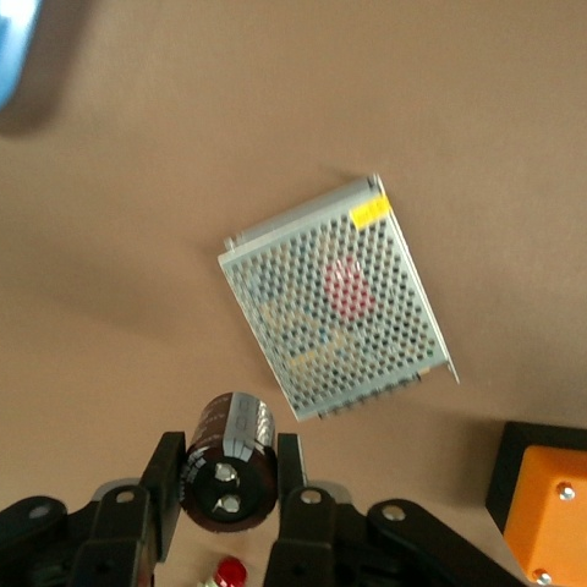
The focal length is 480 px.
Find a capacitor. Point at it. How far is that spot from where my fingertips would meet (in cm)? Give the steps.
Where the fingertips would meet: pixel (229, 477), depth ≈ 16.4 cm
Capacitor: pixel (229, 471), depth ≈ 13.7 cm
Ahead = object depth - fingertip depth = 13.7 - 16.4 = -2.7 cm
Right of the fingertips ≈ 0.2 cm
Down from the fingertips ≈ -1.2 cm
Distance = √(ahead² + right² + down²) = √((-2.7)² + 0.2² + (-1.2)²) = 3.0 cm
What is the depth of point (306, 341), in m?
0.268
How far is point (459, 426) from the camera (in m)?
0.317
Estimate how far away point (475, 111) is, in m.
0.271
